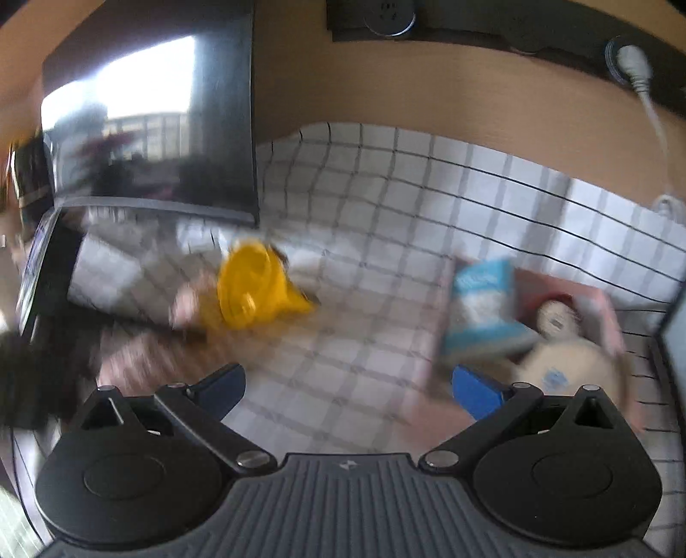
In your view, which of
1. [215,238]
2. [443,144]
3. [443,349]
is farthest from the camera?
[215,238]

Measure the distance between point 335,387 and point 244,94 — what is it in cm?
30.8

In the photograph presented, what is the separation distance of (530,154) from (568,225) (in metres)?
0.098

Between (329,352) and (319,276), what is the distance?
121mm

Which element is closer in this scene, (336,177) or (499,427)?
(499,427)

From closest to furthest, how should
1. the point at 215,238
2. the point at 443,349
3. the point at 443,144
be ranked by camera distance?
the point at 443,349
the point at 443,144
the point at 215,238

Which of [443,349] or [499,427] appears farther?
[443,349]

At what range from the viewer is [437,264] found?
1.220 feet

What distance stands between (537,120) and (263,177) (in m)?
0.376

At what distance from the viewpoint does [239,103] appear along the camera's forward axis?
28.5 cm

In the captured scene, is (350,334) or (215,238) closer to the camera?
(350,334)

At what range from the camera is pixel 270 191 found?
429 mm

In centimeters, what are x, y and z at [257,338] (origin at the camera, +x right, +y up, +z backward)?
(-8.8, -4.3, -30.6)

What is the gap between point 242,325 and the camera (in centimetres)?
31.9

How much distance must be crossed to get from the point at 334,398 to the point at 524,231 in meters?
0.287

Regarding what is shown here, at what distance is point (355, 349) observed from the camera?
0.292 meters

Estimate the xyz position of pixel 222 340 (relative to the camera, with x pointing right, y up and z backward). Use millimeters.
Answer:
(-123, -44, -296)

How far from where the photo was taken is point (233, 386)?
111 mm

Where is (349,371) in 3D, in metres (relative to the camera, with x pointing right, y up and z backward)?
(0.002, -0.066, -0.272)

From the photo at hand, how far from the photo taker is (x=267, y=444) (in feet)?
0.712

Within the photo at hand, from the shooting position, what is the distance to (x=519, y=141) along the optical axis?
30.6 cm

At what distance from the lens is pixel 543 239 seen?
0.330m

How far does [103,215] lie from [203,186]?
0.275 meters
